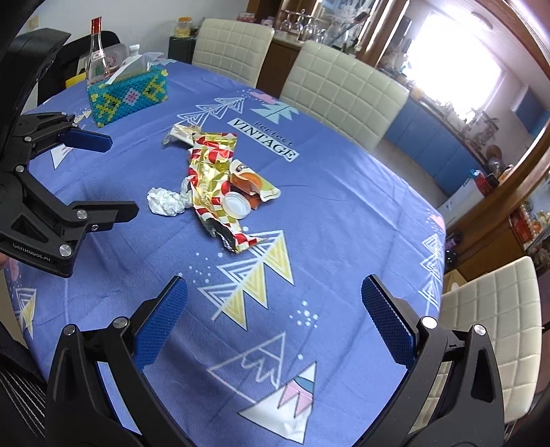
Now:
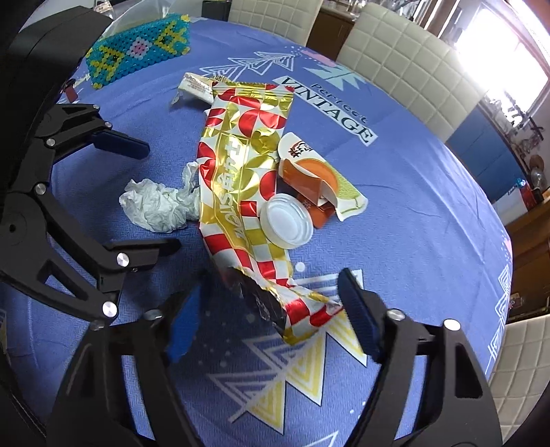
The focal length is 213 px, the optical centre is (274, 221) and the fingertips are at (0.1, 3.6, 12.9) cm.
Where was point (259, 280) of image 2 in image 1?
[223, 225]
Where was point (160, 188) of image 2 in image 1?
[168, 192]
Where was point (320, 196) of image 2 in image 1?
[251, 190]
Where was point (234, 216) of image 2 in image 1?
[209, 203]
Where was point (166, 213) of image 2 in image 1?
[174, 203]
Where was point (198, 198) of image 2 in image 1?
[191, 194]
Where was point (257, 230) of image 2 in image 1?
[221, 210]
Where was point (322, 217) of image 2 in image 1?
[255, 202]
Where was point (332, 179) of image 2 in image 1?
[258, 181]
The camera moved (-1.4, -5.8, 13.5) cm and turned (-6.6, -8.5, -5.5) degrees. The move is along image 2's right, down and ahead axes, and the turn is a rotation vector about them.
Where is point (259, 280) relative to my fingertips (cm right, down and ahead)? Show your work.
Same point in image 1: (223, 225)
Lens distortion: small
With the camera's turn undone = (223, 225) rotated by (6.6, 8.5, 5.5) degrees = (256, 197)
Shift in y = 197 - 280 = -83 px
Pixels from centre = 197 - 221 = -24 px
Depth = (focal length * move down - pixels from centre * move ahead) / shift = (213 * (-5.8) - (-24) * 13.5) / (-83) = (-1235.4 - (-324)) / (-83) = -911.4 / (-83) = 11.0 cm
Right of the camera ≈ -0.8 cm
Down from the camera ≈ 3.2 cm
From the fingertips = (right, down, depth) - fingertips = (-0.8, 3.2, 11.0) - (0.1, 3.6, 12.9) = (-0.9, -0.4, -1.9) cm
Between the fingers? yes
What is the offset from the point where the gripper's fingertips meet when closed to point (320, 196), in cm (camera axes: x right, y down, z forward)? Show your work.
Same point in image 1: (251, 190)
Lens distortion: small
With the camera's turn undone = (251, 190) rotated by (6.6, 8.5, 5.5) degrees = (287, 164)
Shift in x = 287 - 320 = -33 px
Pixels from centre = 287 - 274 = 13 px
Depth = (focal length * move right - pixels from centre * move ahead) / shift = (213 * (-1.4) - 13 * 13.5) / (-33) = (-298.2 - 175.5) / (-33) = -473.7 / (-33) = 14.4 cm
Right of the camera = (x - centre x) * depth / focal length = (320 - 274) * 14.4 / 213 = 3.1 cm
Down from the camera = (y - centre y) * depth / focal length = (196 - 221) * 14.4 / 213 = -1.7 cm
From the fingertips = (right, down, depth) - fingertips = (3.1, -1.7, 14.4) - (0.1, 3.6, 12.9) = (3.0, -5.3, 1.5) cm
Between the fingers? no
